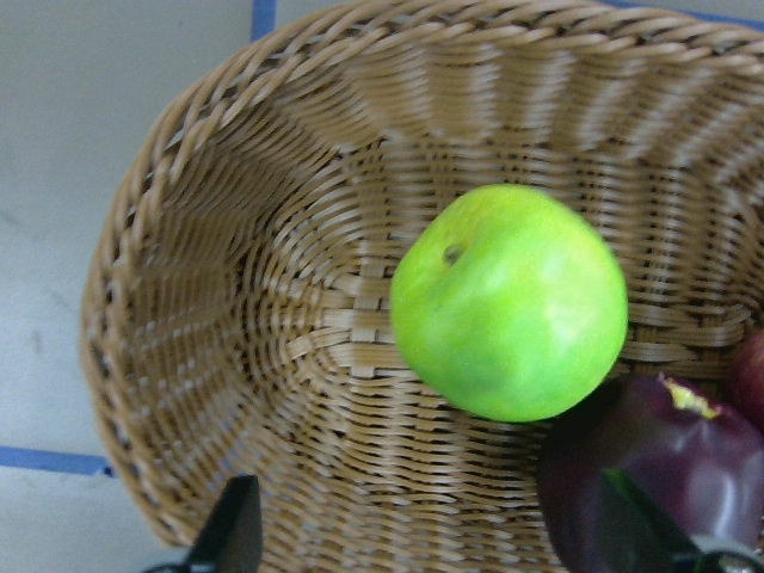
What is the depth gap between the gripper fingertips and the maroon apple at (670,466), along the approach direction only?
3.1 centimetres
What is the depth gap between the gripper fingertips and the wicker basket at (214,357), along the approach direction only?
8.0 centimetres
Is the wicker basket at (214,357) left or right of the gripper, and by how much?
left 8.5 centimetres
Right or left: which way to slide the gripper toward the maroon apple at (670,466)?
right
